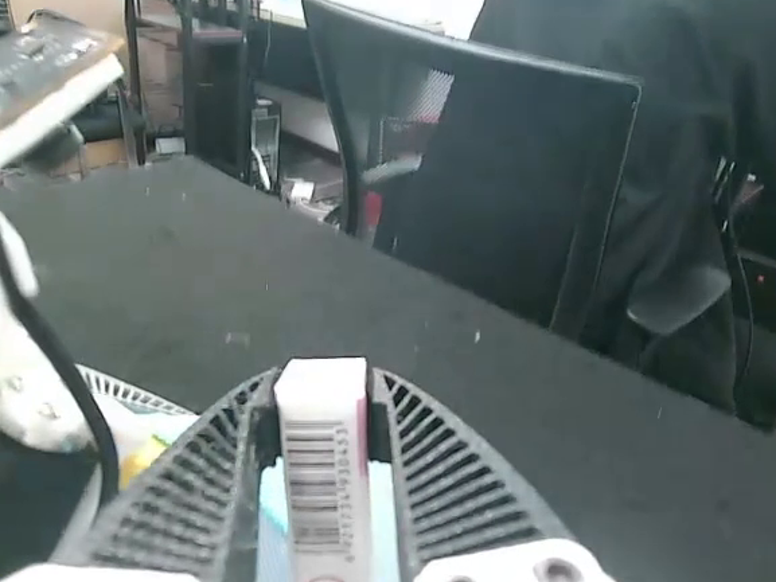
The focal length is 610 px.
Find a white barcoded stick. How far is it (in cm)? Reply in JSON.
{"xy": [323, 472], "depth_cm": 12.5}
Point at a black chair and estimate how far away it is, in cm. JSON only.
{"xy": [500, 176], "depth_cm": 65.9}
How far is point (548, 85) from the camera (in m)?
0.570
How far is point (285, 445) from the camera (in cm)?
12.3
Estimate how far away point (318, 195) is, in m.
2.144
